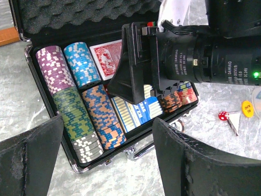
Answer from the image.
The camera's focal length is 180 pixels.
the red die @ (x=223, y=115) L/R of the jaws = Right.
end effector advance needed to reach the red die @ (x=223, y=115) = 6.8 inches.
